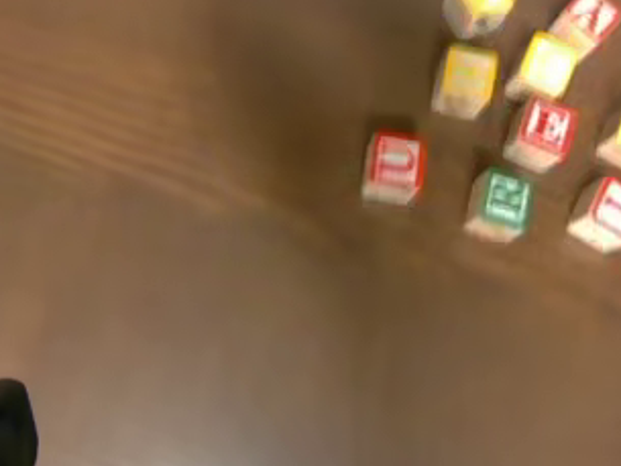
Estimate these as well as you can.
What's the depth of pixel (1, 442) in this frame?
The depth is 9.2 cm.
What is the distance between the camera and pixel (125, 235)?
About 38.2 cm.
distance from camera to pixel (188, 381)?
Depth: 36.9 cm.
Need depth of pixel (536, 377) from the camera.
Somewhere near 38.1 cm.
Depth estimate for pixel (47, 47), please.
The camera is 40.0 cm from pixel (47, 47).
